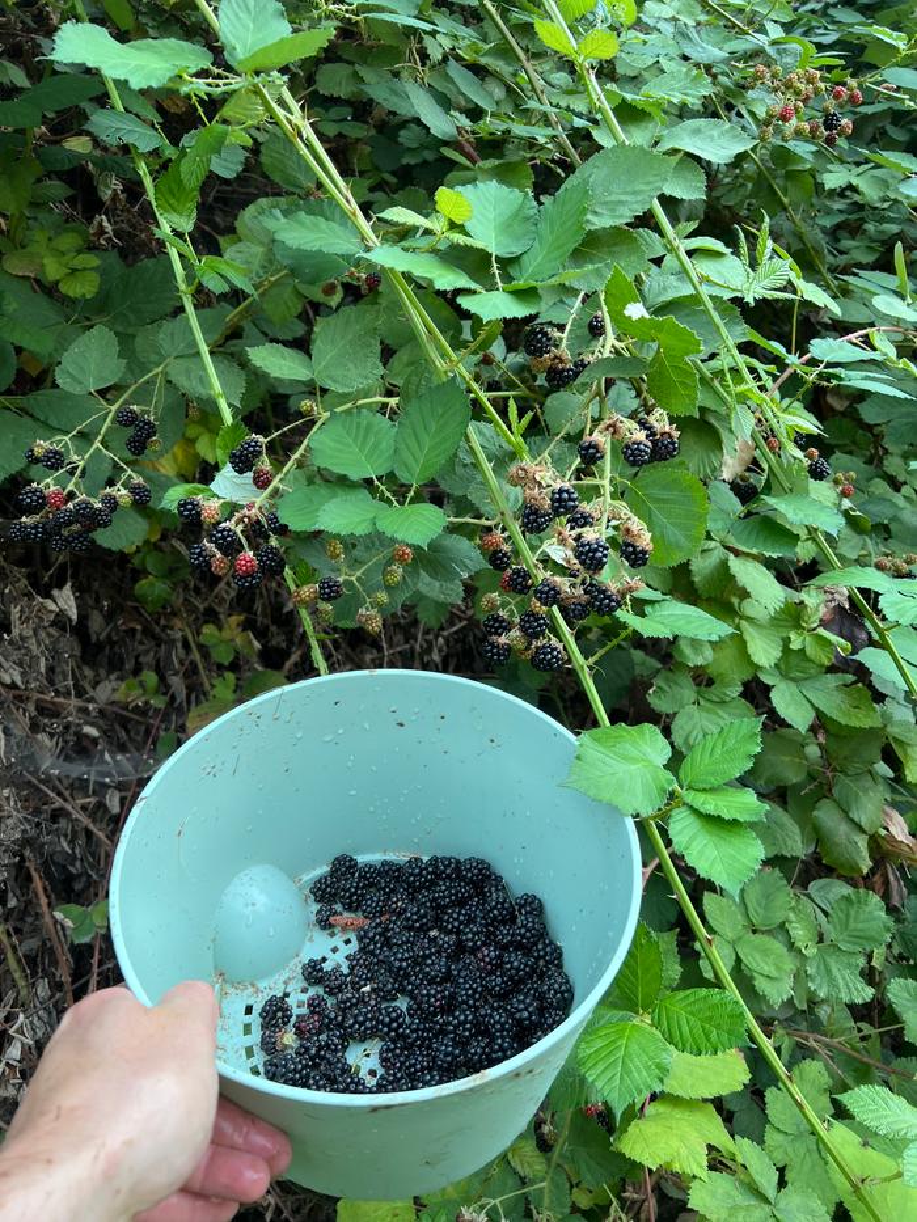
Guess how far the pile of picked blackberries is from the lens. Answer in cm. A rough figure will do. 59 centimeters.
Checking: how far is the spot at [681, 383] from my camera right now? Answer in cm. A rough figure will do. 46 centimeters.
What's the range from the camera to the spot at [506, 913]? Answer in cm. A rough figure will do. 60 centimeters.
